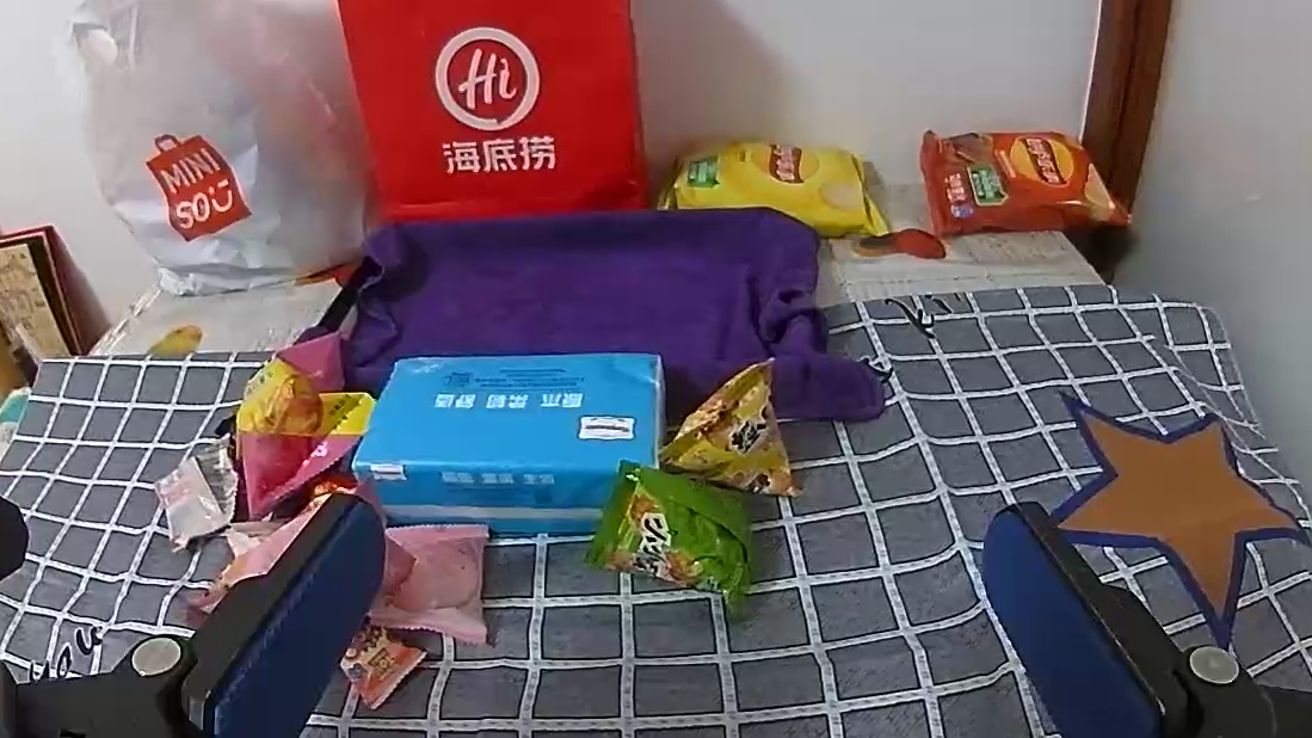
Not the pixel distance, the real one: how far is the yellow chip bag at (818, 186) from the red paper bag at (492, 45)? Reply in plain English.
That's roughly 0.294 m.
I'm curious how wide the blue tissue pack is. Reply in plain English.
Just about 0.096 m.
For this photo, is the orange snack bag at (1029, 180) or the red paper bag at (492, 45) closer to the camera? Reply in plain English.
The red paper bag is closer to the camera.
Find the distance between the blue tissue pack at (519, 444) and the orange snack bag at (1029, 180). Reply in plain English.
~0.511 m
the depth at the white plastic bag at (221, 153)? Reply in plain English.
Depth: 0.511 m.
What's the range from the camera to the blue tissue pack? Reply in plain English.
Close to 0.344 m.
